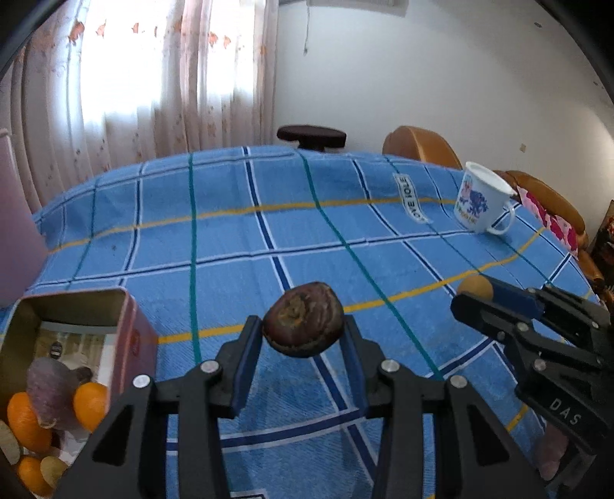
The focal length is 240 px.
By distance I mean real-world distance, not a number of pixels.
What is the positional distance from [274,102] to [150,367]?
2.544 metres

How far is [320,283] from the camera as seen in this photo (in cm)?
11.8

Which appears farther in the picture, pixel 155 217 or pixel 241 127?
pixel 241 127

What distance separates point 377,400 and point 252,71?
216.8cm

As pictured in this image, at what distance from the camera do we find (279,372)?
137mm

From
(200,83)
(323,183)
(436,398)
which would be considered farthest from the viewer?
(200,83)

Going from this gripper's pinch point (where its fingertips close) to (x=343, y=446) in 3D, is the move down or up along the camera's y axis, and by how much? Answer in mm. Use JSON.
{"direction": "down", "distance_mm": 69}

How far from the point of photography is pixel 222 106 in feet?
4.407

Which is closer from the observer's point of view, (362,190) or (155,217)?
(155,217)

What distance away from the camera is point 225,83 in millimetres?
1264

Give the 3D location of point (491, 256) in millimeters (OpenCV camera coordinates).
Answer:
(278, -8, 257)

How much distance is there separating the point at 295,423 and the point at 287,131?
2.019 m

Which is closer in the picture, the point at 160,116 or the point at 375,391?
the point at 375,391

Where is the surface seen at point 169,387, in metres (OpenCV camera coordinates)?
(-0.047, 0.045, 0.066)

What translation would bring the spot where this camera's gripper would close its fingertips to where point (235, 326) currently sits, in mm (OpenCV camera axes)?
(-46, 11, 29)

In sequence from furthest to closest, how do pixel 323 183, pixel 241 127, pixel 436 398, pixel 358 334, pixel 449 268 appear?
1. pixel 241 127
2. pixel 323 183
3. pixel 449 268
4. pixel 358 334
5. pixel 436 398

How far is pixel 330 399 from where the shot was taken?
12.4cm

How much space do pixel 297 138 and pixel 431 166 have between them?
164.7cm

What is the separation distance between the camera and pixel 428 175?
350 millimetres

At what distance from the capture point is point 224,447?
95 mm

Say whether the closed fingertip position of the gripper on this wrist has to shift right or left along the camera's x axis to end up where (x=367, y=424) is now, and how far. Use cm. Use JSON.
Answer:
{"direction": "right", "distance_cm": 4.0}

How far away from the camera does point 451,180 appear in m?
0.367

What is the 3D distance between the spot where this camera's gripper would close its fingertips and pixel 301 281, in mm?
71

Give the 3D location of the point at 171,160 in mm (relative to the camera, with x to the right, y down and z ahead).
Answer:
(-178, -141, 268)

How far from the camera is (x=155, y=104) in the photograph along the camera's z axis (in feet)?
2.703

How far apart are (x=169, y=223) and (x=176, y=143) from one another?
1.111 m

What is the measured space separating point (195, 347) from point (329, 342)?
0.098 meters
